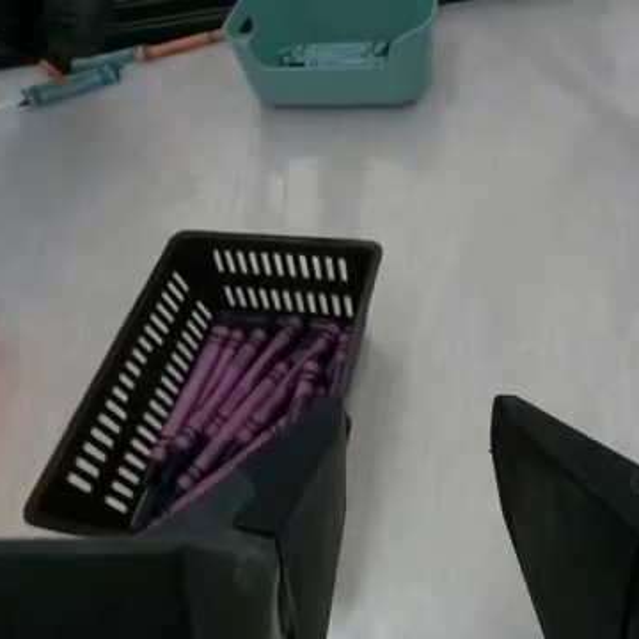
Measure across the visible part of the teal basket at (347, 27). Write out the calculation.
Physical size: about 14.4 cm
Opposite edges: (236, 53), (430, 53)
Size in the image = 430 - 236 = 194 px
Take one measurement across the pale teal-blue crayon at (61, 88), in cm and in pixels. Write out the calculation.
Physical size: about 9.0 cm
Opposite edges: (24, 99), (120, 73)
Size in the image = sqrt((120 - 24)^2 + (99 - 73)^2) = 99 px
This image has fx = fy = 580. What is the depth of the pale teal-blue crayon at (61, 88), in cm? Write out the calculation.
Distance from the camera = focal length * physical size / size in the image = 580 * 9.0 / 99 = 52.7 cm
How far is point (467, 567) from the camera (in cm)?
23.5
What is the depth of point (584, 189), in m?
0.367
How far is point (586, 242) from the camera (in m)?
0.338
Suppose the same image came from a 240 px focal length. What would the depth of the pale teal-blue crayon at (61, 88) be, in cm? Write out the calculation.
Distance from the camera = focal length * physical size / size in the image = 240 * 9.0 / 99 = 21.8 cm
